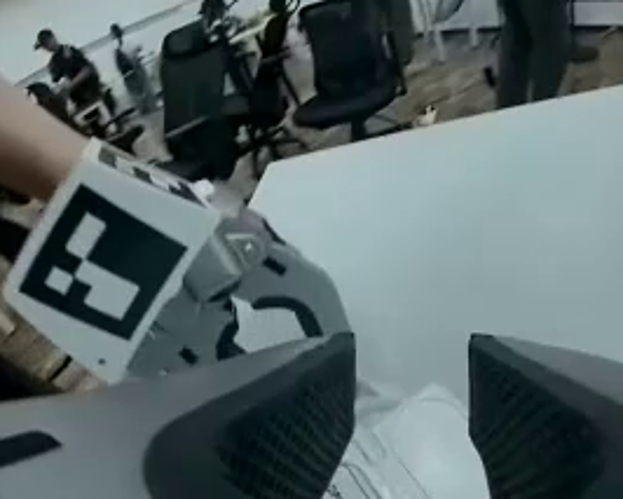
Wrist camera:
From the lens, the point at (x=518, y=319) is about 25 cm away.
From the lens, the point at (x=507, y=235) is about 31 cm away.
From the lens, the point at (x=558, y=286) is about 25 cm away.
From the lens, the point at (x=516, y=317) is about 25 cm away.
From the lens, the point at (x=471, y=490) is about 19 cm away.
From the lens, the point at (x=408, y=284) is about 33 cm away.
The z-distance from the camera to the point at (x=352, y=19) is 181 cm.
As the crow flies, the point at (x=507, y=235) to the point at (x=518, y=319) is 10 cm.
